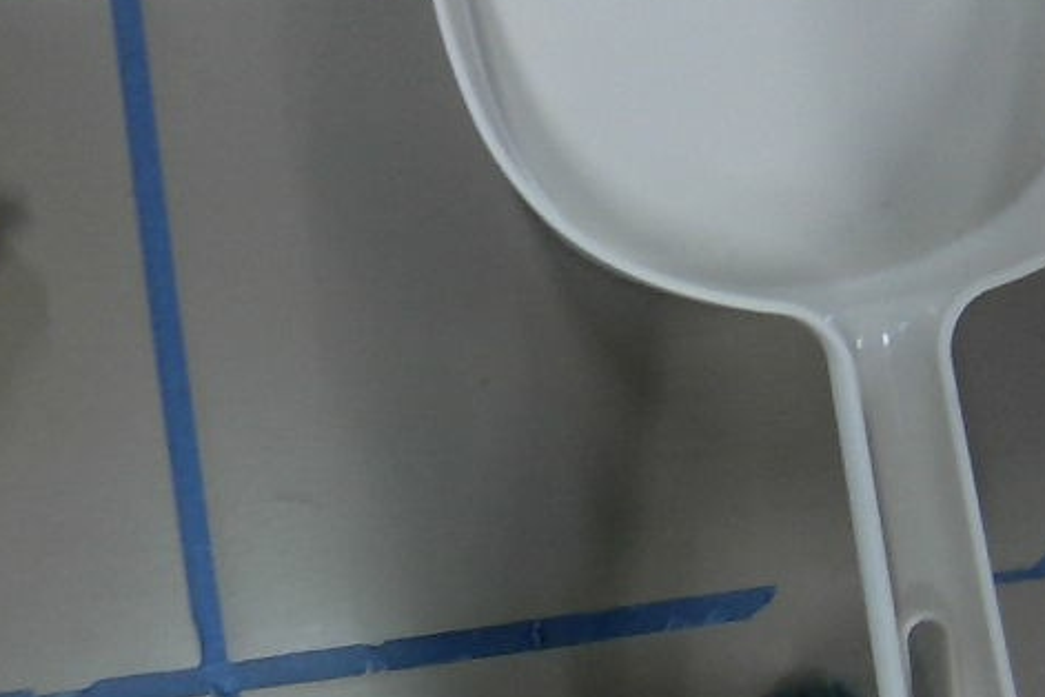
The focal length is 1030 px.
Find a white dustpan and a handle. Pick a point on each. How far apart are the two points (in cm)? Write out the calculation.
White dustpan: pixel (846, 149), depth ≈ 32.6 cm
Handle: pixel (935, 620), depth ≈ 26.0 cm
Difference in the image plane ≈ 14.2 cm
Depth difference = 32.6 - 26.0 = 6.6 cm
Distance = √(difference in the image plane² + depth difference²) = √(14.2² + 6.6²) = 15.7 cm
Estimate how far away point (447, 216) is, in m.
0.331
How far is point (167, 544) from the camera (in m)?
0.339
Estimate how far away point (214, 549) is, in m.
0.339
